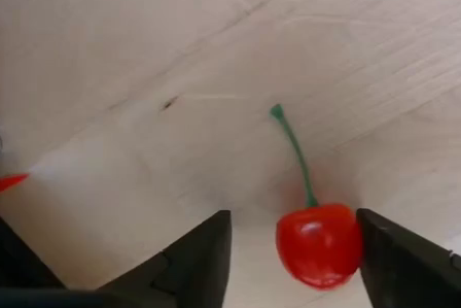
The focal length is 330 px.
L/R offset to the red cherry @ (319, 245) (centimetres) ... right: 0.9
